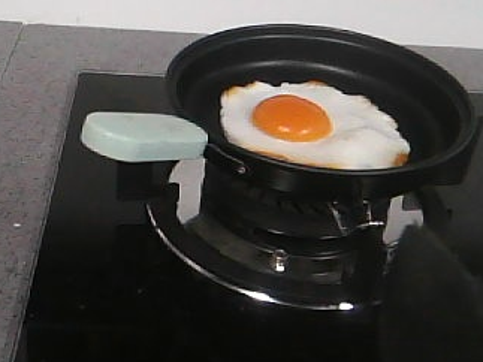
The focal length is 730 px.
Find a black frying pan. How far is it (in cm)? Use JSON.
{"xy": [370, 65], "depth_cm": 46.2}
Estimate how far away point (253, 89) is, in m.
0.431
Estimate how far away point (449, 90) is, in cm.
41.6
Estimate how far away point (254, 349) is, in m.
0.352
